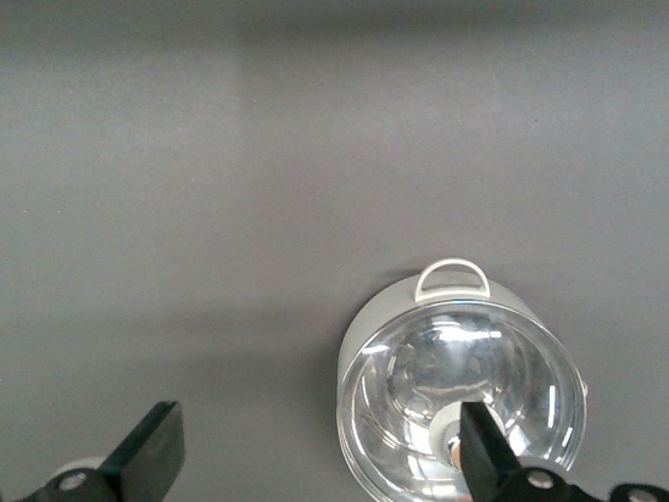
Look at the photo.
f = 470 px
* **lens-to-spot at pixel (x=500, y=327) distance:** 20.4 in
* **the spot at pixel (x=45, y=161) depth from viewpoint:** 22.3 in
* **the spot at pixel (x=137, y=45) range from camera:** 21.2 in
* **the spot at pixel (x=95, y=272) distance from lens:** 23.0 in
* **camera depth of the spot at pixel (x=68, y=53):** 21.4 in
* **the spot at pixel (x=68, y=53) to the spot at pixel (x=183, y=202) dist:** 8.4 in
